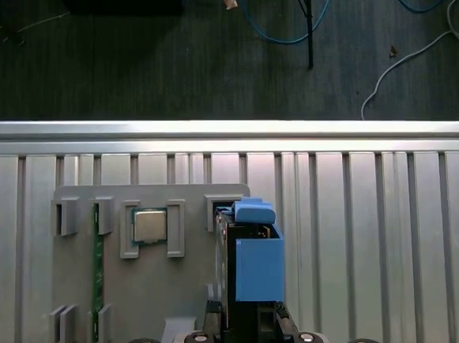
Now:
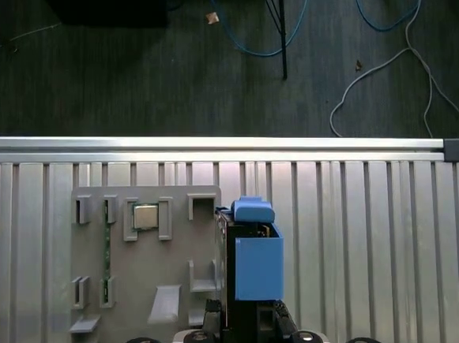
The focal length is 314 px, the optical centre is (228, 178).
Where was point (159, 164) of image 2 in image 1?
[169, 156]
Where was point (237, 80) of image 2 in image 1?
[258, 69]
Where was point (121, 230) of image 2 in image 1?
[117, 244]
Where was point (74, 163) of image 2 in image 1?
[58, 155]
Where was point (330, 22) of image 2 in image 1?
[361, 4]
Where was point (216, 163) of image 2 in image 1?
[243, 155]
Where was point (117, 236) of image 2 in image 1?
[112, 252]
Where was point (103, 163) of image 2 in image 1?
[96, 155]
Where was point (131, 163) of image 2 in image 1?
[132, 155]
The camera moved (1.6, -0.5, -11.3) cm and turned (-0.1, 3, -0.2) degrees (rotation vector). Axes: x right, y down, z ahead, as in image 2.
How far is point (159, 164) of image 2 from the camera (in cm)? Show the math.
In image 1: (169, 156)
Lens distortion: small
Without the rotation = (169, 156) rotated by (0.1, -3, 0.2) degrees = (152, 155)
Disparity in y = 155 - 164 = -9 px, too small to triangulate
Estimated depth ≈ 45.4 cm
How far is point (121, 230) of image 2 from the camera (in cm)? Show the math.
In image 1: (117, 244)
Lens distortion: small
Without the rotation = (117, 244) rotated by (0.1, -3, 0.2) degrees = (98, 244)
Disparity in x = 98 - 121 = -23 px
Pixels from centre = 98 - 228 = -130 px
Depth = (focal length * move right - pixels from centre * move ahead) / disparity = (314 * 1.6 - (-130) * (-11.3)) / (-23) = (502.4 - 1469) / (-23) = -966.6 / (-23) = 42.0 cm
